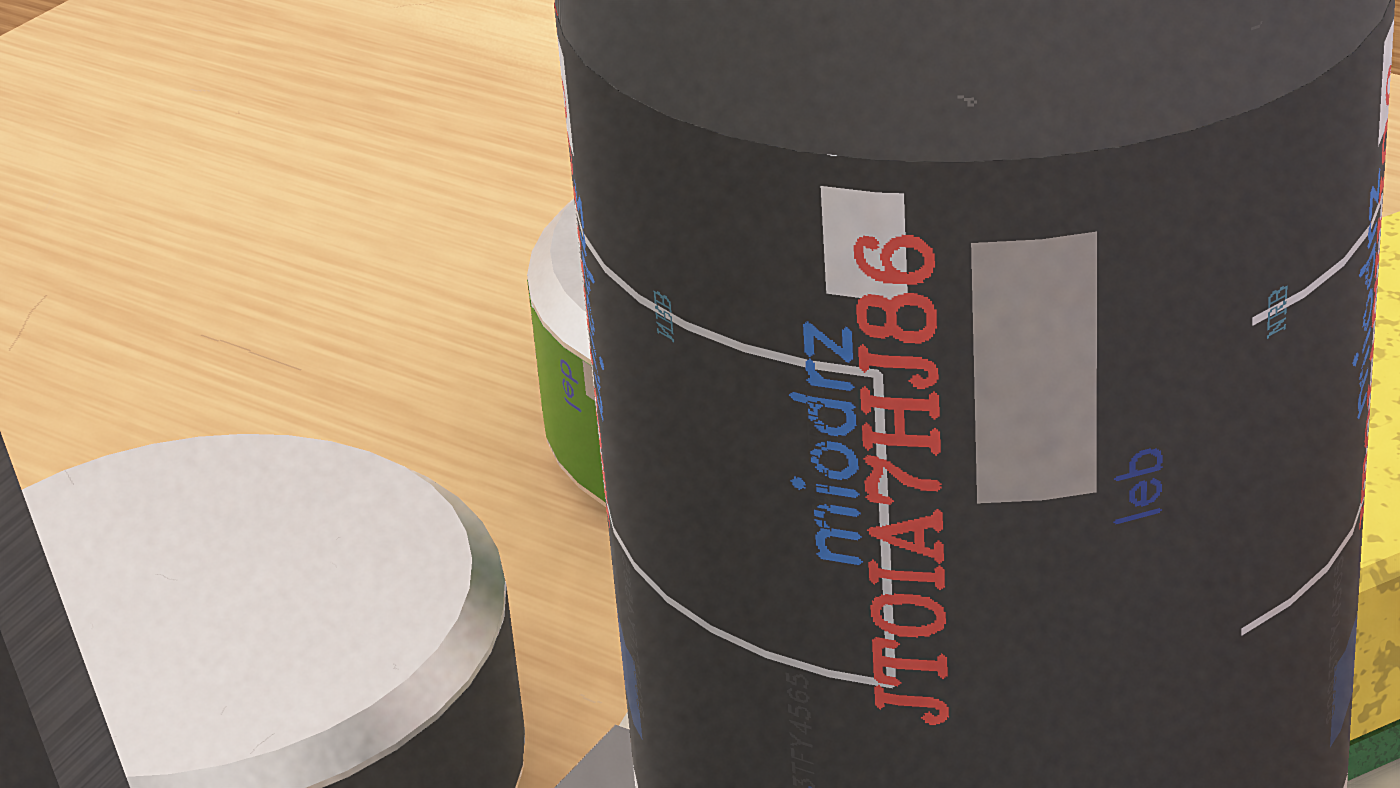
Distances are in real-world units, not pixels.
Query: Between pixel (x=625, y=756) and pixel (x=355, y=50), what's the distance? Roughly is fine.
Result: 0.27m
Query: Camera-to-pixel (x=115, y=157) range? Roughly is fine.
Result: 0.58m
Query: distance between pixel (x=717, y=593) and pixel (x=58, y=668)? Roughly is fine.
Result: 0.07m
